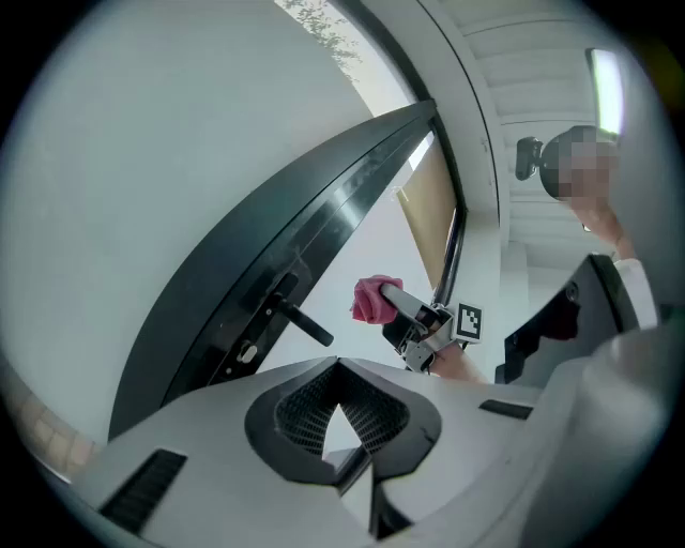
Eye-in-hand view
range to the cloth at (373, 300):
272 mm
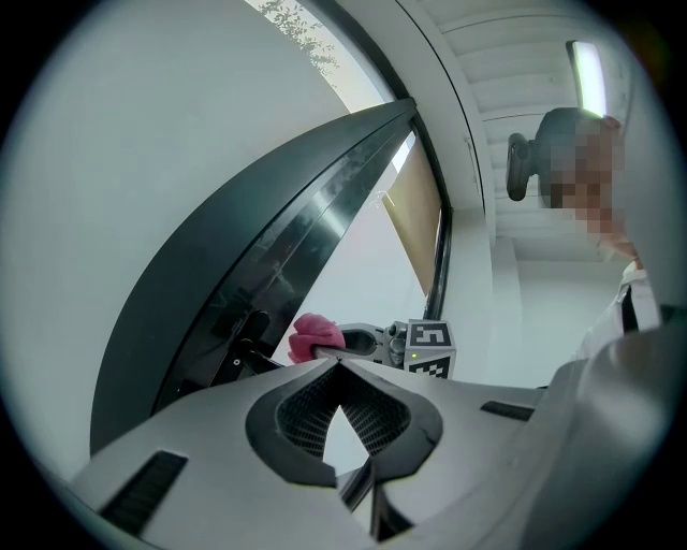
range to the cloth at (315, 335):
227 mm
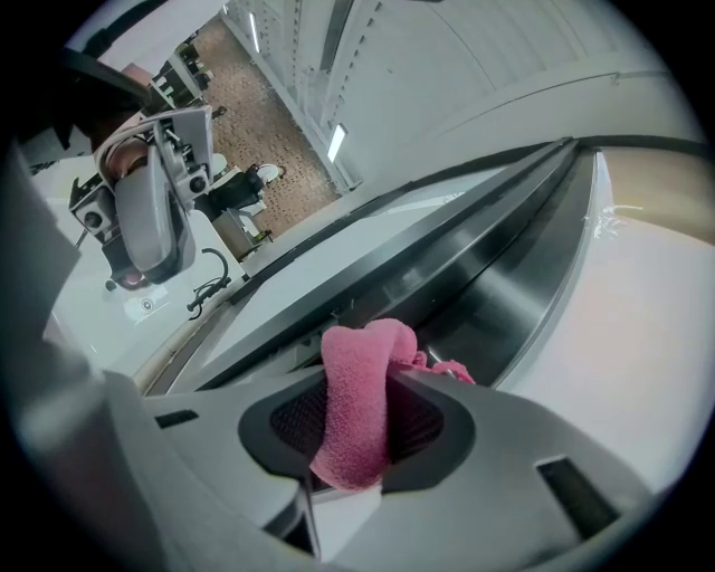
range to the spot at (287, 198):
2886 mm
